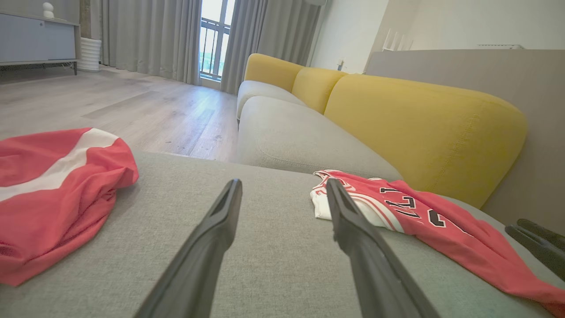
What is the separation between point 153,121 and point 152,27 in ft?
7.708

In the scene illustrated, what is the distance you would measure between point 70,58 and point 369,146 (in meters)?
2.854

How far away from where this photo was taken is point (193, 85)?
10.545 ft

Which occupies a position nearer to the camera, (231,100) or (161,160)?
(161,160)

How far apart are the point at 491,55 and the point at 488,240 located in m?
0.979

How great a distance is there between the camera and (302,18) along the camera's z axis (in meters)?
3.190

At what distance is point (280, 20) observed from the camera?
3.153m

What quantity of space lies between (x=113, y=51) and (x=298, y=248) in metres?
4.006

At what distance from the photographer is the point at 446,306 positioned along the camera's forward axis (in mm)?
228

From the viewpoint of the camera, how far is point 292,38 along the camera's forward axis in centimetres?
328.6

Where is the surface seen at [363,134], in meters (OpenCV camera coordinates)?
(0.425, -0.182, 1.140)

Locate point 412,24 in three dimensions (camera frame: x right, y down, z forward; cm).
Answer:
(105.6, -116.9, 169.8)

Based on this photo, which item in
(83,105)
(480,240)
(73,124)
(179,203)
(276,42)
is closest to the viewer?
(179,203)

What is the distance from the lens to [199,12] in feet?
9.734

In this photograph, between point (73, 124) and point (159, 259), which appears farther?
point (73, 124)

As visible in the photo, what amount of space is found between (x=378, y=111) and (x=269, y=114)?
0.537m

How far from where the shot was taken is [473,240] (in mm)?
337

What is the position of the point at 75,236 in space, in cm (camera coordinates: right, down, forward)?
(-19.0, 6.2, 18.9)

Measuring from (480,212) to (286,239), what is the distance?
644 mm

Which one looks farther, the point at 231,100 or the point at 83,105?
the point at 231,100

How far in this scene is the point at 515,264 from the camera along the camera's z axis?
312 millimetres

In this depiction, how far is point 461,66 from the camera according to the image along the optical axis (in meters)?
1.003

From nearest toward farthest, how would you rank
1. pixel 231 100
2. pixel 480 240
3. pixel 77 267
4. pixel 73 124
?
pixel 77 267, pixel 480 240, pixel 73 124, pixel 231 100
